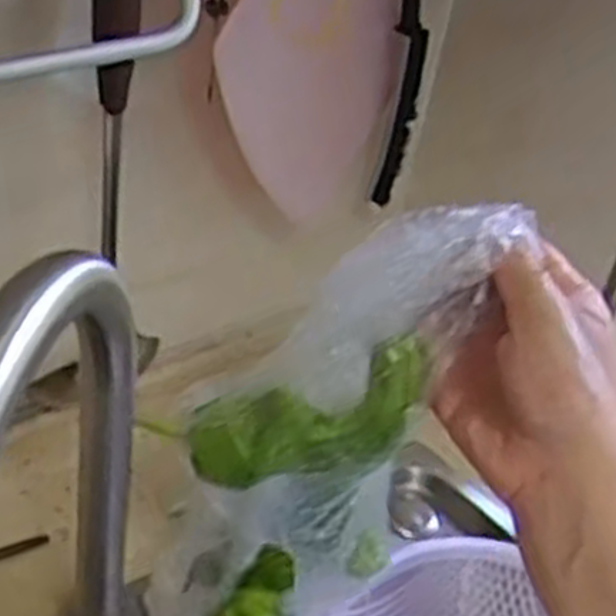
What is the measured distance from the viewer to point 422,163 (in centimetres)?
89.1

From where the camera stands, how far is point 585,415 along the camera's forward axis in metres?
0.393

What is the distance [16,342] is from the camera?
30.7cm

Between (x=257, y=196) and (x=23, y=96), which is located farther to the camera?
(x=257, y=196)

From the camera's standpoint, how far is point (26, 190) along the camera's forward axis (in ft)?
1.922

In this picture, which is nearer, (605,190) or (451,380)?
(451,380)

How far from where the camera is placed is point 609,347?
40.0 centimetres

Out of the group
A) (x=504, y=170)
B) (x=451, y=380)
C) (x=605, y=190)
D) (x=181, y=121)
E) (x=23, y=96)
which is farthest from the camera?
(x=504, y=170)

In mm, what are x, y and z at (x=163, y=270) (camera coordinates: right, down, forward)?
(-95, -25, 713)

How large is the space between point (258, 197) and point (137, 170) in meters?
0.077

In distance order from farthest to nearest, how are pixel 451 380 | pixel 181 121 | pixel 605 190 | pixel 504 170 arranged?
pixel 504 170 → pixel 605 190 → pixel 181 121 → pixel 451 380

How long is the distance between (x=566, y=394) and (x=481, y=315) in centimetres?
5.9

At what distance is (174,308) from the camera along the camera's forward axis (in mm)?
727

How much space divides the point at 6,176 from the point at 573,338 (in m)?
0.323

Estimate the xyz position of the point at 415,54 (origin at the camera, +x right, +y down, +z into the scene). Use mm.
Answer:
(70, -164, 719)

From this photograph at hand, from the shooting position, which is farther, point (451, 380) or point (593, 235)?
point (593, 235)

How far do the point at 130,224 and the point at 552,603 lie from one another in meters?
0.395

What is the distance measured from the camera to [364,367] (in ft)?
1.500

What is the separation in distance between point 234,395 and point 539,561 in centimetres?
14.6

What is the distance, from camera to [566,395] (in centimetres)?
39.5

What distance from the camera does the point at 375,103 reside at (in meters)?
0.737

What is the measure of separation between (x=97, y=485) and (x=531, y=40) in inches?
18.80

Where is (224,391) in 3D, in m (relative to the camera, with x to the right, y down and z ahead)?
(-0.036, 0.036, 0.473)
